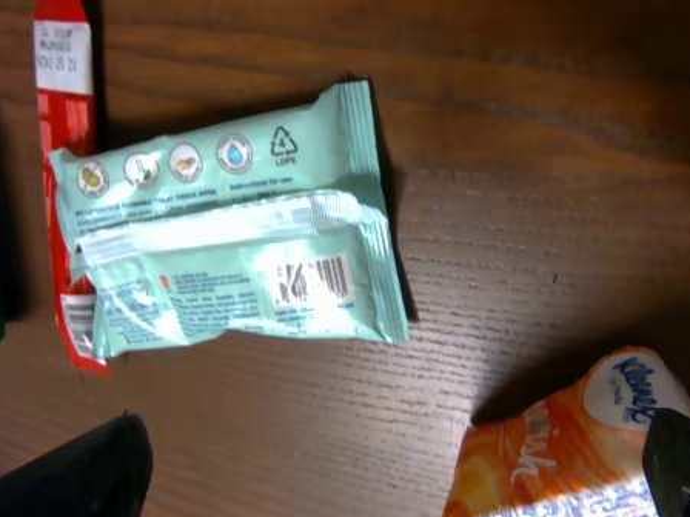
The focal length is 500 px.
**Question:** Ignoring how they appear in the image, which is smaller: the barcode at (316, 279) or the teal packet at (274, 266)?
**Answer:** the barcode

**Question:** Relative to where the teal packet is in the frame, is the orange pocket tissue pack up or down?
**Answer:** down

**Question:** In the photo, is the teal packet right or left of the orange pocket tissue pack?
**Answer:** left

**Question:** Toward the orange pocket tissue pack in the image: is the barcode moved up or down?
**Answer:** down

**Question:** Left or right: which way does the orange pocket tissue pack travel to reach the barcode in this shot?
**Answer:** left

